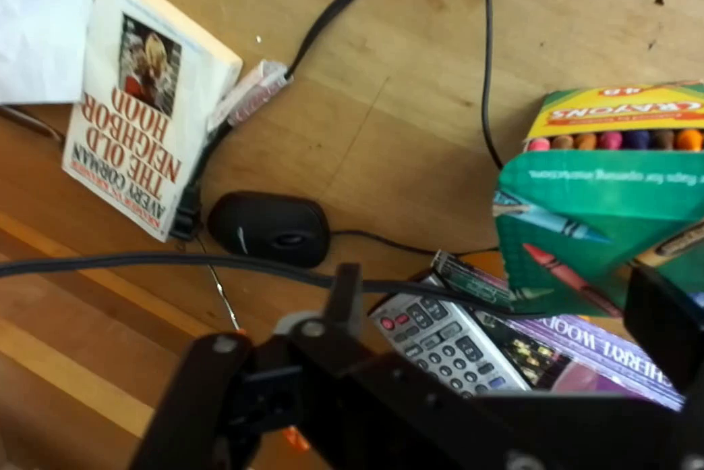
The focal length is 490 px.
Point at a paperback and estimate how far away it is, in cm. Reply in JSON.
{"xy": [146, 112], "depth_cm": 36.0}
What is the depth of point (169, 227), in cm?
40.5
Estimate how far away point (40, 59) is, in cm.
37.3
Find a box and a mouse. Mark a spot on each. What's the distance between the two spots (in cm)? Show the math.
Box: at (628, 112), depth ≈ 21.0 cm
Mouse: at (268, 228), depth ≈ 35.9 cm
Offset across the image ≈ 19.8 cm
Depth offset = 35.9 - 21.0 = 14.9 cm
Total distance = √(offset across the image² + depth offset²) = √(19.8² + 14.9²) = 24.8 cm
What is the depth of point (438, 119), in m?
0.304
